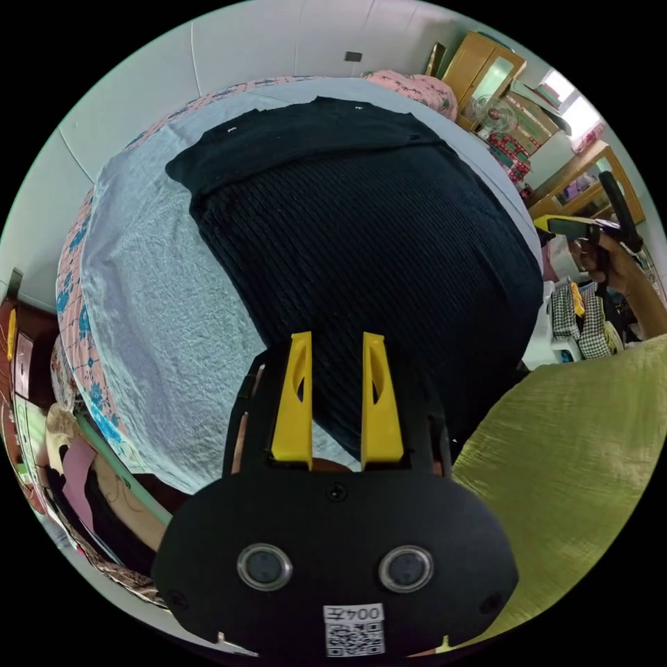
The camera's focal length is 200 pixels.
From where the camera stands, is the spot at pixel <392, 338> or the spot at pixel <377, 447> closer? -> The spot at pixel <377, 447>.
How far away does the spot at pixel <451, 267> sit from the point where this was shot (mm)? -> It's about 219 millimetres away.
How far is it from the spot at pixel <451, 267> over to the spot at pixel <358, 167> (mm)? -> 199 millimetres or so.
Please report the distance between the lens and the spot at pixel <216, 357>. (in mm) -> About 175 millimetres from the camera.
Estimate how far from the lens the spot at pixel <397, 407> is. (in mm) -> I'd say 76 millimetres.
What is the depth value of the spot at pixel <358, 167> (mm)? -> Depth: 225 millimetres.
